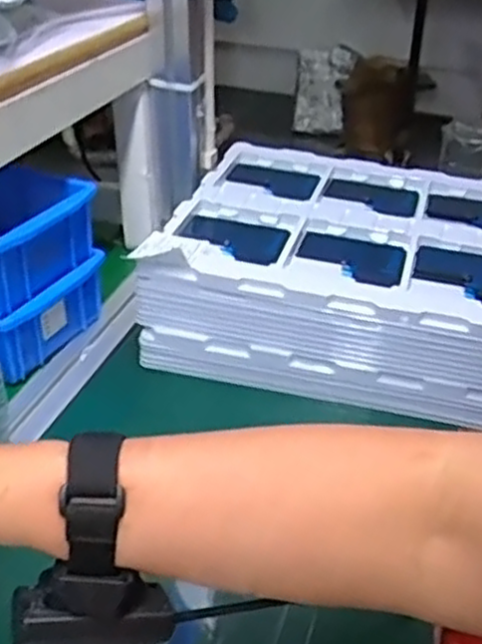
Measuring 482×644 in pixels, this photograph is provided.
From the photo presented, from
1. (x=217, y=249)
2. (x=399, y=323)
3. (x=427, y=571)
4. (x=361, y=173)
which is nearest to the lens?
(x=427, y=571)

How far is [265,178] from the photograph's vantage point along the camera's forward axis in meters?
0.760

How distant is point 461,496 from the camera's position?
0.310 meters

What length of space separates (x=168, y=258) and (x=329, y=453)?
0.292 m

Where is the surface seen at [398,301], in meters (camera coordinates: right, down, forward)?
(0.120, -0.015, 0.566)

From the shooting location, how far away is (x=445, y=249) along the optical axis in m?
0.643

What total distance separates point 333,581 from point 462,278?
340 mm

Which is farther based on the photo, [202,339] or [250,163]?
[250,163]

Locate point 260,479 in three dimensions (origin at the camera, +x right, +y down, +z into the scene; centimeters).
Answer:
(0.9, 6.9, 32.8)

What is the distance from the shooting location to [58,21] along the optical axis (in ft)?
2.051

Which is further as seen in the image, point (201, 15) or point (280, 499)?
point (201, 15)

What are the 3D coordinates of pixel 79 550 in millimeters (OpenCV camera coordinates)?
(-72, 102, 338)

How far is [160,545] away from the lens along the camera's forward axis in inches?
13.12

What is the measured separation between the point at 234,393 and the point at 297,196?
208mm

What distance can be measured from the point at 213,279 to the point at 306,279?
7.2 centimetres

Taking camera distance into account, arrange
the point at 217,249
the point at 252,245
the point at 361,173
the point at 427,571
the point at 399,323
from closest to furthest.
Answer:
the point at 427,571
the point at 399,323
the point at 217,249
the point at 252,245
the point at 361,173

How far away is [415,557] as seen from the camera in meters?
0.321

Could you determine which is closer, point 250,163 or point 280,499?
point 280,499

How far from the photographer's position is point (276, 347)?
59.8 centimetres

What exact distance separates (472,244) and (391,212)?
0.083 meters

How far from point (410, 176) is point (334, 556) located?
52.4cm

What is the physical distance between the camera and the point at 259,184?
74.7 cm

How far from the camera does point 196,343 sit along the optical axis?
2.016ft
